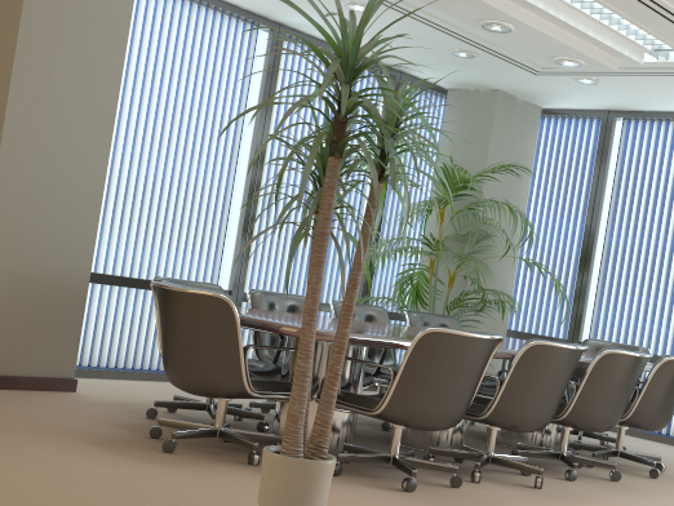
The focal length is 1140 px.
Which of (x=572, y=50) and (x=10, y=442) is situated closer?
(x=10, y=442)

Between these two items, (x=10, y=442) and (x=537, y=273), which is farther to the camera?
(x=537, y=273)

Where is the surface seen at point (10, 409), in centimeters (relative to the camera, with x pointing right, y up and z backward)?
(-183, -89, -650)

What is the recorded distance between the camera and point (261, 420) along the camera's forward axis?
23.2 feet

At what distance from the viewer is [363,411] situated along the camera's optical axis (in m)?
5.86

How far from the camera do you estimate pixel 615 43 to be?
26.4 feet

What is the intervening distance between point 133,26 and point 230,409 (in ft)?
10.6

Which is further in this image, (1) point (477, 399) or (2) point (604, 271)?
(2) point (604, 271)

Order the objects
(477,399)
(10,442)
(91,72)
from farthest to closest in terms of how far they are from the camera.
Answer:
(91,72) → (477,399) → (10,442)

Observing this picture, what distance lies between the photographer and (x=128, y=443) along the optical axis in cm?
596

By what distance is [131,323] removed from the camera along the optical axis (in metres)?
8.95

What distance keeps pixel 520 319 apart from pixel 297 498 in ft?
26.1

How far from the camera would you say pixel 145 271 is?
8.95m

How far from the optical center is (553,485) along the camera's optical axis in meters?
6.66

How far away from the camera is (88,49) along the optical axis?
748cm

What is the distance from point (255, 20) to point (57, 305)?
3129 mm

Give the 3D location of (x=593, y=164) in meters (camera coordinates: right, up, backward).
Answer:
(2.54, 0.87, -11.17)

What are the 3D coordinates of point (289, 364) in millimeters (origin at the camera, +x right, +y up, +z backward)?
(-270, -648, -6604)

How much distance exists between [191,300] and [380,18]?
380 centimetres

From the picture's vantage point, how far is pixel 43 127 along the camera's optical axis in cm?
730

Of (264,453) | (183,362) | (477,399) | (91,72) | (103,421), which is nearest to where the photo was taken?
(264,453)

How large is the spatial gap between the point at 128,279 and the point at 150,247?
1.23ft

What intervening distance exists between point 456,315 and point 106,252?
3.61m
